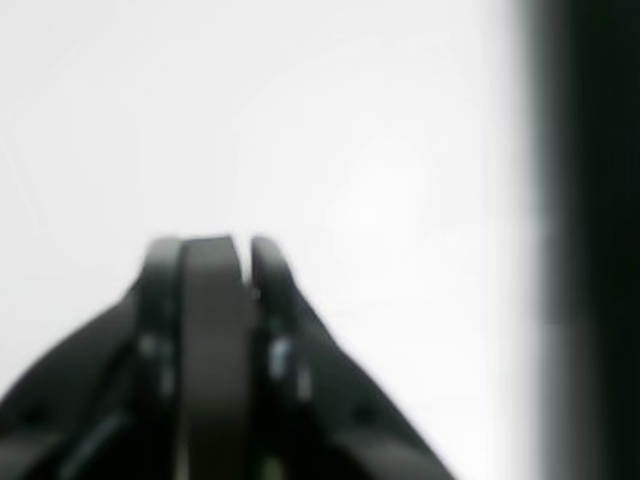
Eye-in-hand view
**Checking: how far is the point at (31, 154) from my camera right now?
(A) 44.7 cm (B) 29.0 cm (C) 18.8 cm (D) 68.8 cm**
(C) 18.8 cm

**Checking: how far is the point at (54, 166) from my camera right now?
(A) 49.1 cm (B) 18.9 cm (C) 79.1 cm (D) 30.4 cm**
(B) 18.9 cm

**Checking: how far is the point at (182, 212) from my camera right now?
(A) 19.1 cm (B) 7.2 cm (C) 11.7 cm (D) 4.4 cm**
(A) 19.1 cm

